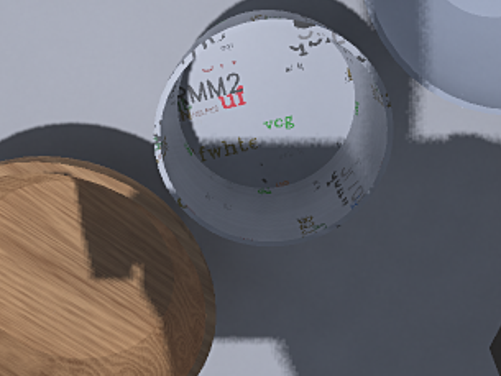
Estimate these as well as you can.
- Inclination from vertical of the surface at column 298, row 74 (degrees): 90 degrees
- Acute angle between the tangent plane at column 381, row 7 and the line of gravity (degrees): 34 degrees
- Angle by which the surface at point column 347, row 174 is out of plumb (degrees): 3 degrees
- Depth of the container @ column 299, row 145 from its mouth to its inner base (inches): 1.3 inches
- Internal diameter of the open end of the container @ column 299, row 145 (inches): 2.4 inches
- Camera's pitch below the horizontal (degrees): 67 degrees
